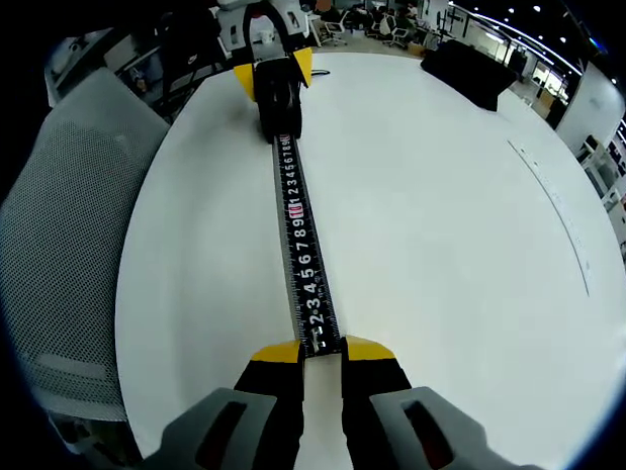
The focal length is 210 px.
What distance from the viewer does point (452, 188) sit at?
0.585 ft

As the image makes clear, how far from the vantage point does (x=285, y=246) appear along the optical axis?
151 millimetres

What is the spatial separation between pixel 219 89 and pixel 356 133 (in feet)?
1.097

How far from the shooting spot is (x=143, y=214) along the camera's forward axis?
188 millimetres

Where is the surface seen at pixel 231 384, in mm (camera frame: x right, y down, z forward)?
(-55, 100, 110)

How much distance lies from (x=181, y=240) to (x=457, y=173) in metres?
0.285

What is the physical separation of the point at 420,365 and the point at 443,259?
82mm

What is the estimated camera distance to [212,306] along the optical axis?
0.138 metres

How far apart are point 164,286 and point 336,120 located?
256mm

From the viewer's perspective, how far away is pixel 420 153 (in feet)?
0.667

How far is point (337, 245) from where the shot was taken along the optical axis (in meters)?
0.156

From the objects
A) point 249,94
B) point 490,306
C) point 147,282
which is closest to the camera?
point 490,306

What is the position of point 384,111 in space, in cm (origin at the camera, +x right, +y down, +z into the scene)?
(9.7, -17.0, 24.7)

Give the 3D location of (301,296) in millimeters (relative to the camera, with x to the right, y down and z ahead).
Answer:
(-7, 39, 131)

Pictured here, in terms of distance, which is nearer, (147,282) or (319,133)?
(147,282)

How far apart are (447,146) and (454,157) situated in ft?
0.068

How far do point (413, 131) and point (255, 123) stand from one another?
0.200 meters

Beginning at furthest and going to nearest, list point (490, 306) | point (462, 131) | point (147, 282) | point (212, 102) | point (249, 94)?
1. point (212, 102)
2. point (462, 131)
3. point (249, 94)
4. point (147, 282)
5. point (490, 306)

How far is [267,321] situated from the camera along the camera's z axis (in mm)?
132

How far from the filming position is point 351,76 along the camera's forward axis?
0.321m

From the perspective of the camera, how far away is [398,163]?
0.640 ft

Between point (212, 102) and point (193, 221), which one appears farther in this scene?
point (212, 102)

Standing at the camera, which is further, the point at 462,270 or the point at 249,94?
the point at 249,94
